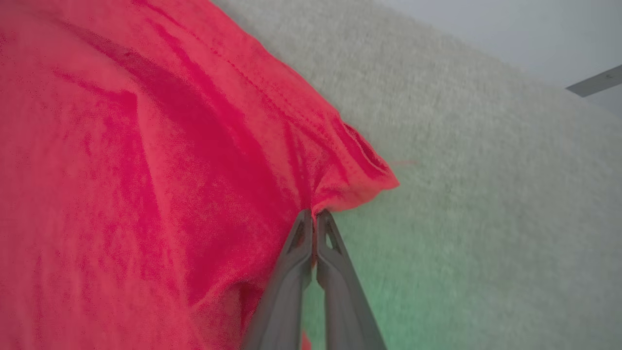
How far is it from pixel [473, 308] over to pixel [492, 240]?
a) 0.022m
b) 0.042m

b) 0.042m

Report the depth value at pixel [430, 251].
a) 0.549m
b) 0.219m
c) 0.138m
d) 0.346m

c) 0.138m

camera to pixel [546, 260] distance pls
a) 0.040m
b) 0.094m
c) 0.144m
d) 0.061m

c) 0.144m

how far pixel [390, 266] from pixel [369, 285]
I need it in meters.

0.016m

